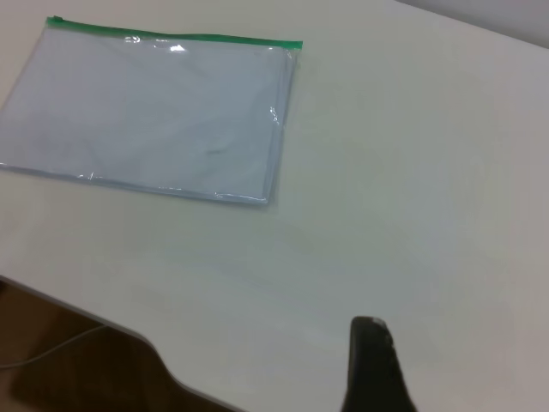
**What's the depth to the bag seen at (147, 112)?**
The camera is 592 millimetres from the bag seen at (147, 112).

**Compute the depth of the surface at (281, 84) in camera coordinates.**
It's about 625 millimetres away.

**Kindly provide the distance between the surface at (381, 240) and the bag seen at (147, 112).**
It comes to 295 millimetres.

**the depth at the surface at (111, 138)?**
I'd estimate 571 millimetres.

**The surface at (381, 240) — depth?**
Roughly 527 millimetres from the viewpoint.

**Camera distance of the surface at (85, 384)?**
The depth is 1220 millimetres.

**Compare the depth of the surface at (534, 57) and the surface at (363, 352); which is closer to the camera?**
The surface at (363, 352) is nearer the lens.

**I'm wondering how far the surface at (441, 335) is from the surface at (534, 57).**
410 millimetres

